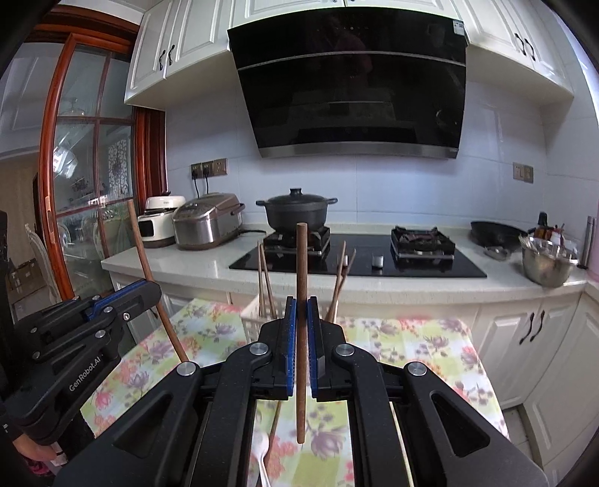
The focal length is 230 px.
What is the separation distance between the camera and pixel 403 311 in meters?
0.533

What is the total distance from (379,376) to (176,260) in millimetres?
892

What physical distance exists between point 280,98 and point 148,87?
696 mm

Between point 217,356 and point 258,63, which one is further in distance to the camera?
point 258,63

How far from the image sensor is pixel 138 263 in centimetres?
78.5

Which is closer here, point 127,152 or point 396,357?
point 396,357

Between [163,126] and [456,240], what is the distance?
177.6cm

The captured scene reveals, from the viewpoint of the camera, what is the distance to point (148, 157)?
3.856ft

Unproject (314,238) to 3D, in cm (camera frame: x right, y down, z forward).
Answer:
(4.4, -3.3, 78.2)

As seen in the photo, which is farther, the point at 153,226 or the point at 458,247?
the point at 153,226

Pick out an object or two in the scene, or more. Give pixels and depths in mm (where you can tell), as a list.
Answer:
- lidded black pot [297,212]: 750 mm
- white perforated basket [252,317]

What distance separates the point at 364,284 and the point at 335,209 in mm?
597

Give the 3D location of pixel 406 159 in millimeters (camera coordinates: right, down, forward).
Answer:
(484, -407, 932)

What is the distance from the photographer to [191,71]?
28.46 inches

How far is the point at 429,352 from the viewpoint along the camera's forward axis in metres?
0.410

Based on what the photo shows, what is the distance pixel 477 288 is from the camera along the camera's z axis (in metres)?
0.461

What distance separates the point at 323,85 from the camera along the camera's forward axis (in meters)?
0.713

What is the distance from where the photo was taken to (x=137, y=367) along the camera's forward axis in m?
0.375
